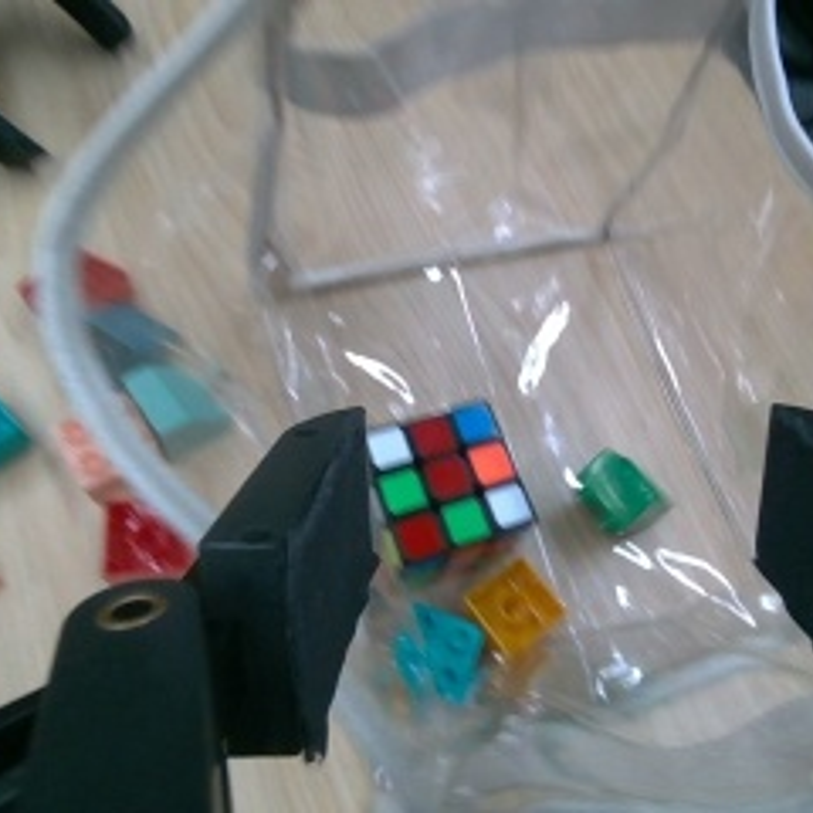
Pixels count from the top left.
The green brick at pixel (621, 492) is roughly 3.9cm across.
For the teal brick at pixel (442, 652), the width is 3.5cm.
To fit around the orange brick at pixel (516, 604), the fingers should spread 3.1cm.
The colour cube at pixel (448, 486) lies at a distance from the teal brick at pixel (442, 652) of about 6.8cm.
